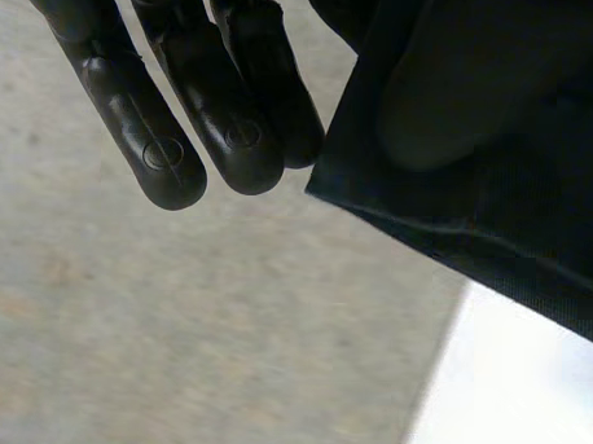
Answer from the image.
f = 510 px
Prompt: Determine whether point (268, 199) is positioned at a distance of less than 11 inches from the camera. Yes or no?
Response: no

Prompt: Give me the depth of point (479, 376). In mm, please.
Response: 426 millimeters or so.

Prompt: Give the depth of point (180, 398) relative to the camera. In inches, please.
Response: I'd estimate 21.3 inches.

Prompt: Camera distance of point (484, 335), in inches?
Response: I'd say 17.6 inches.

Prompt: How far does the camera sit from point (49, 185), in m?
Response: Close to 0.541 meters.

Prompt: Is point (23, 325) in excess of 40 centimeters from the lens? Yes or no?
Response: yes

